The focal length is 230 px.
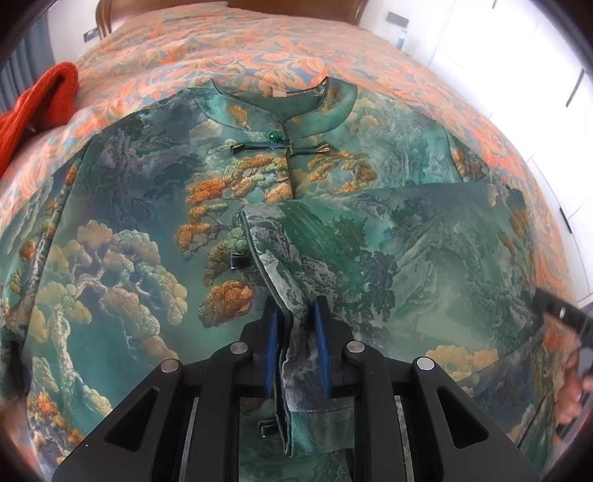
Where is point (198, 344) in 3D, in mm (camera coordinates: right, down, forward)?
(-47, 47, 95)

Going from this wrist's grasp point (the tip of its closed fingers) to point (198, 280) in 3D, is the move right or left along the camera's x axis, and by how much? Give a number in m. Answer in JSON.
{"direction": "left", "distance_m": 0.051}

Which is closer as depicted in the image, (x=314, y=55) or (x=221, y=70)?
(x=221, y=70)

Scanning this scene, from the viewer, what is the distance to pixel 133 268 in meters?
0.11

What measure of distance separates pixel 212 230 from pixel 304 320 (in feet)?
0.24

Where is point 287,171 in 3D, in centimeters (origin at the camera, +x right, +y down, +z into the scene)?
(-0.6, -5.2, 15.4)

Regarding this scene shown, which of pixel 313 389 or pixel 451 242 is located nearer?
pixel 313 389

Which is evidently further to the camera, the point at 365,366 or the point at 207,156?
the point at 207,156

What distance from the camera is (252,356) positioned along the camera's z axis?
7.3 centimetres

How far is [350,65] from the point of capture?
326 mm

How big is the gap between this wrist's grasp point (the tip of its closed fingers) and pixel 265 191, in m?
0.07

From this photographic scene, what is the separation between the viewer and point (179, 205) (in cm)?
13.0

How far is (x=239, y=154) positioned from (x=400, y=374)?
0.536 feet

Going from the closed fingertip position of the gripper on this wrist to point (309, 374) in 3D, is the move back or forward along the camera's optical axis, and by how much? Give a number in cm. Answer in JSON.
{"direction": "back", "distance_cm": 3.8}

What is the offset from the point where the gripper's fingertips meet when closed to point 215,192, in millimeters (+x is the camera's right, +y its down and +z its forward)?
(-52, -70, 9)

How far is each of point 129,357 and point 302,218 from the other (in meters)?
0.12

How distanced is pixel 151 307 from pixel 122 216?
0.224 ft

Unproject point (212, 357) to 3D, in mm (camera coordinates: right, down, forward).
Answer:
(-29, 38, 68)

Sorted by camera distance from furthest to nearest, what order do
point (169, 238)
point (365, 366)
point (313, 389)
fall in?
1. point (169, 238)
2. point (313, 389)
3. point (365, 366)

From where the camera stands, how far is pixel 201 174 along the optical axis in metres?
0.14

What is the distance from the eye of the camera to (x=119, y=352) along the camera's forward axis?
8.2cm

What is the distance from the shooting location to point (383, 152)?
17.3cm

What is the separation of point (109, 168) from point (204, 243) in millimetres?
111

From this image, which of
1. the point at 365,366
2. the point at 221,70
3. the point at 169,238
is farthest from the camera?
the point at 221,70

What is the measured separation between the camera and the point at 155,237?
0.12 metres

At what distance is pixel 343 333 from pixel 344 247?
55 millimetres

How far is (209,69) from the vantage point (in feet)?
0.75
